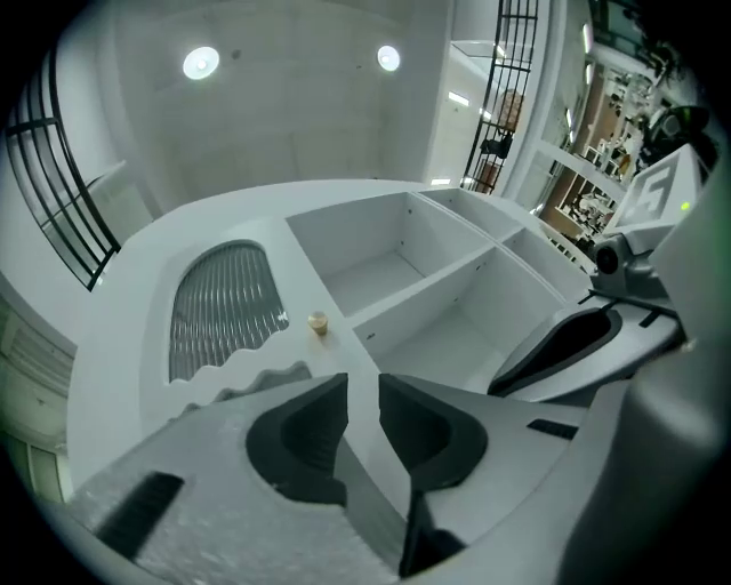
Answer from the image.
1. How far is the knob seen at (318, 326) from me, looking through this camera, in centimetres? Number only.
16.7
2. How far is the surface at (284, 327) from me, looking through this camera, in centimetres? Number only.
18.9
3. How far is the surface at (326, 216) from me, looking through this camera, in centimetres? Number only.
42.6
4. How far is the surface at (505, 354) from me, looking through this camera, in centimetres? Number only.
41.0
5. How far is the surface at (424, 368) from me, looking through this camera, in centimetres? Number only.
39.8
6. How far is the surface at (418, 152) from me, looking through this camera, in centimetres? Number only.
342.4
